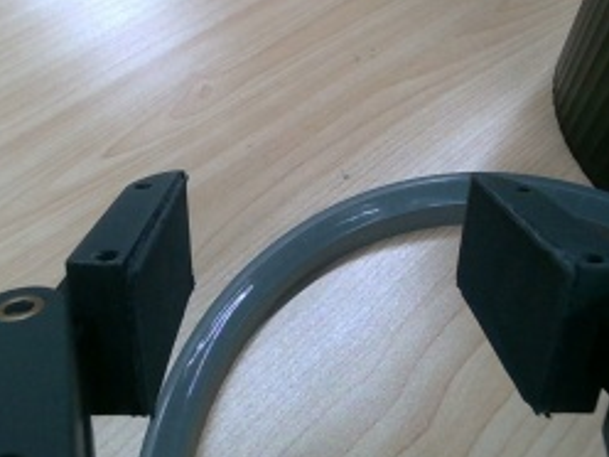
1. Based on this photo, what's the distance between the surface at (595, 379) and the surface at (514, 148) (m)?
roughly 0.193m
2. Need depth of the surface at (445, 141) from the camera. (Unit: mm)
roughly 259mm
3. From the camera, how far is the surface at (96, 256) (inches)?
roughly 3.1in
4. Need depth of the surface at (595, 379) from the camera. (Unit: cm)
roughly 8.2cm
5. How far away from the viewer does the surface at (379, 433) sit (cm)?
roughly 19.1cm
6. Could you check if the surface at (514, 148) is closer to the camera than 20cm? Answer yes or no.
no
